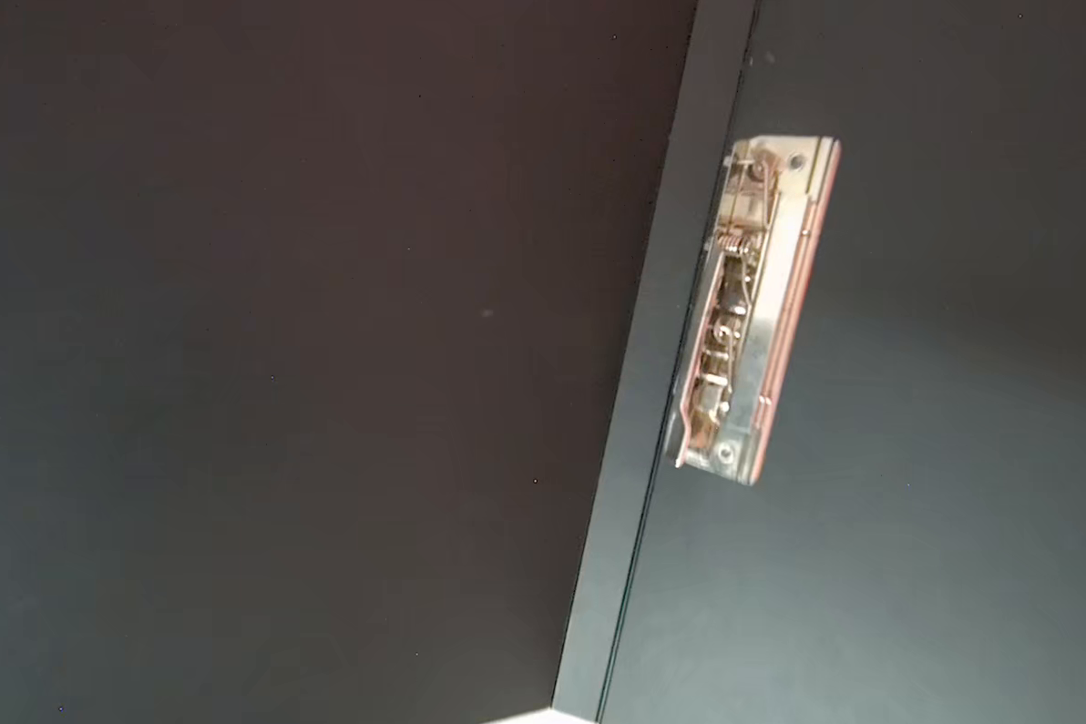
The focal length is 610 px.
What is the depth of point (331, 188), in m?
0.140
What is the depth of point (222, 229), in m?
0.130
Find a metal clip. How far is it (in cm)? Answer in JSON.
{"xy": [758, 306], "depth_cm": 19.4}
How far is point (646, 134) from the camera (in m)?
0.201
